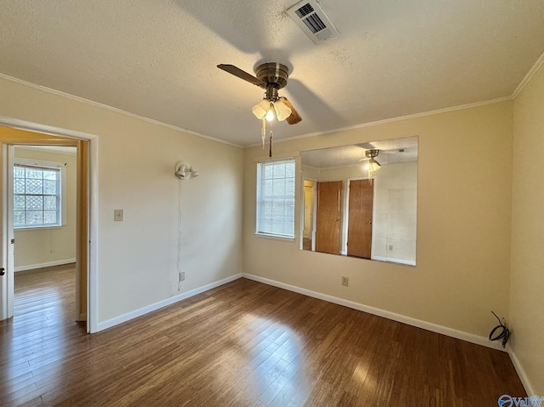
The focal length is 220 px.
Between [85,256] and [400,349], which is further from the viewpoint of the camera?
[85,256]

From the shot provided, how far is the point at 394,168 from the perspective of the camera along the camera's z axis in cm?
275

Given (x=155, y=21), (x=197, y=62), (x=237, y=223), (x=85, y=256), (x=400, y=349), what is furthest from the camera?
(x=237, y=223)

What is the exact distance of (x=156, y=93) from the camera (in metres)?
2.11

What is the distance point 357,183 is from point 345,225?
0.60 meters

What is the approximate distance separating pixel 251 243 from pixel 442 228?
9.19 feet

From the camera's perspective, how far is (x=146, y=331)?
95.3 inches

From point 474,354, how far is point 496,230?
3.92 ft

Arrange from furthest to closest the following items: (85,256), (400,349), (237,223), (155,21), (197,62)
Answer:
(237,223) > (85,256) > (400,349) > (197,62) > (155,21)

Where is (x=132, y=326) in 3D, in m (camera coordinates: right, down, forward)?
(-1.57, 1.39, 2.50)

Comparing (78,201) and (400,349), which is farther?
(78,201)

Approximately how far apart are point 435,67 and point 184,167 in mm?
2847

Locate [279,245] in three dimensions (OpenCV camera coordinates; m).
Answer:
(0.13, 0.69, 3.70)

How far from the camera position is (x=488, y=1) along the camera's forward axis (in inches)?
43.7

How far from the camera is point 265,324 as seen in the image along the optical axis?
2581 millimetres

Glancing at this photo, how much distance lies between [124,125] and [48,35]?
1258 mm

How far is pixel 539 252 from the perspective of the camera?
63.0 inches

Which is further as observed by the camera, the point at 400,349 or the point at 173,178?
the point at 173,178

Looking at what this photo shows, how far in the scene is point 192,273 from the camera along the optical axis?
335cm

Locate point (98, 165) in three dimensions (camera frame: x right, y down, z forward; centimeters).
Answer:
(-186, -41, 238)

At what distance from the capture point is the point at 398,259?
2710 millimetres

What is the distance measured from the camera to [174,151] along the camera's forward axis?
308cm

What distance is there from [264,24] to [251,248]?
11.1 ft
